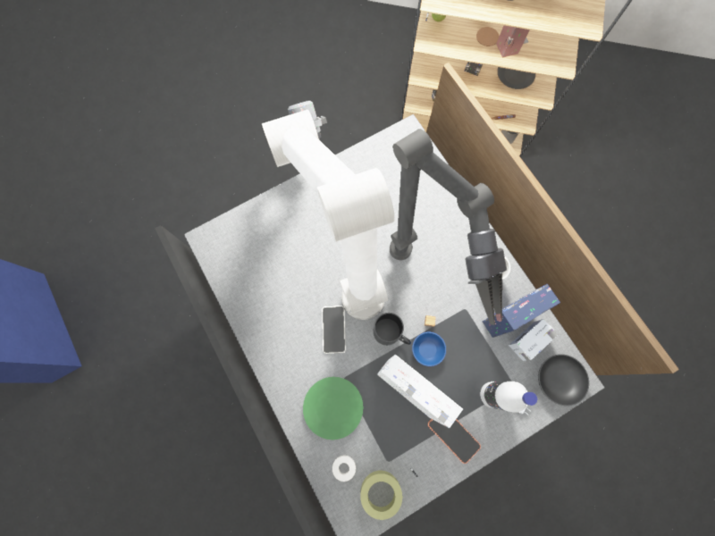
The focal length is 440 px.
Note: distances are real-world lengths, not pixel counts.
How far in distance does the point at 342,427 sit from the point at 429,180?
84.4cm

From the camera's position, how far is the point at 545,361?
1297mm

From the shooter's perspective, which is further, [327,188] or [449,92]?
[449,92]

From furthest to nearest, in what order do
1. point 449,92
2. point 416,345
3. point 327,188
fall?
point 449,92, point 416,345, point 327,188

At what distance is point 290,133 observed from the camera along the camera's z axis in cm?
97.3

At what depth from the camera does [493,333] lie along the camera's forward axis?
4.345 ft

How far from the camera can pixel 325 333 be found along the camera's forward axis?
1.35 m

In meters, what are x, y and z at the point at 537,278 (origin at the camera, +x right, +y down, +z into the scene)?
(0.639, 0.036, 1.552)

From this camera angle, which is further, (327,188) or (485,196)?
(485,196)

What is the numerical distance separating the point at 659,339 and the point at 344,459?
185.5 centimetres

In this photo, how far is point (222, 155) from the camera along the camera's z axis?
2.50 metres

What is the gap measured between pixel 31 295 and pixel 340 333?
1717mm

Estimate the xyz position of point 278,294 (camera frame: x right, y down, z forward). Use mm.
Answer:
(-252, 84, 1395)

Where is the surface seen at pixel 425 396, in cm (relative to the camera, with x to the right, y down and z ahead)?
(16.1, 30.2, 103.0)

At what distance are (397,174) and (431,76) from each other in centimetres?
89.2

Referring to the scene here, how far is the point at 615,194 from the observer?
2.43 m

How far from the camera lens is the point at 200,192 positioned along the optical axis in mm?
2445

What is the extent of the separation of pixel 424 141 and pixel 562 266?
763 millimetres

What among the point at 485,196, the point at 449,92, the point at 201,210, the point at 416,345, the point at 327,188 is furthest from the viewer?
the point at 201,210

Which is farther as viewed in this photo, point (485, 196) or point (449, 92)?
point (449, 92)

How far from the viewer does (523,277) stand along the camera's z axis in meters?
1.40

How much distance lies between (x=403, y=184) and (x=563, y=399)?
0.83 m

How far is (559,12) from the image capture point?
1677mm
